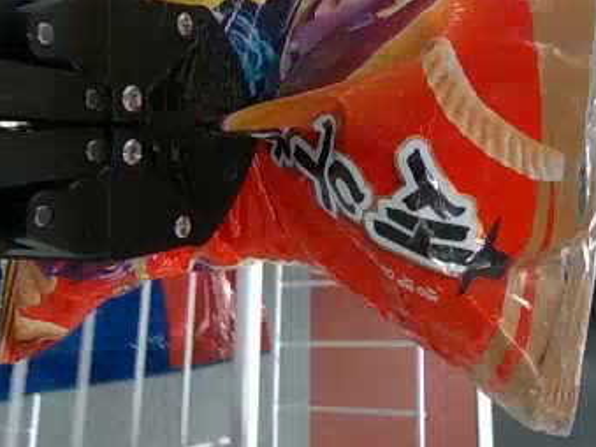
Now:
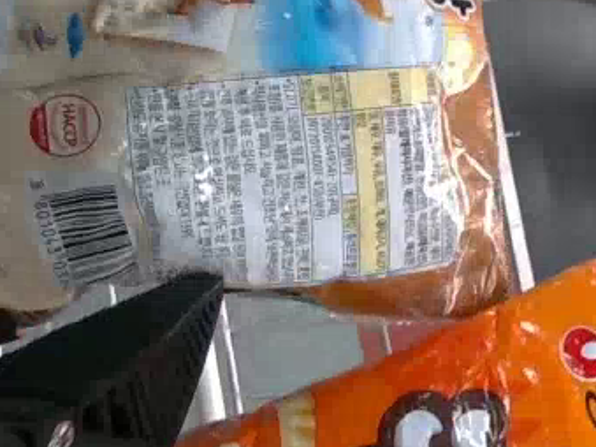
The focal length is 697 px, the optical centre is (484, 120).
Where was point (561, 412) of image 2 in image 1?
out of view
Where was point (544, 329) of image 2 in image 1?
out of view
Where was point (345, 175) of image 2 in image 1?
out of view
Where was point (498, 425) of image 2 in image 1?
out of view
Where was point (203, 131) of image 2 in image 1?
out of view
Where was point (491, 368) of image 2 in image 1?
out of view
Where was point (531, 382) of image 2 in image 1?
out of view
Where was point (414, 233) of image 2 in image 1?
out of view
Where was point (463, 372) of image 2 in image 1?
out of view
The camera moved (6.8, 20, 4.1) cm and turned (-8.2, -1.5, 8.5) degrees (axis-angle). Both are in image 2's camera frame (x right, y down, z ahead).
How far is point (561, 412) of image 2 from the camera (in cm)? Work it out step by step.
In image 1: out of view, so can't triangulate
Estimated depth: about 21.2 cm
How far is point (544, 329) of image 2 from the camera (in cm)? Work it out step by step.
In image 1: out of view, so can't triangulate
Estimated depth: about 22.5 cm
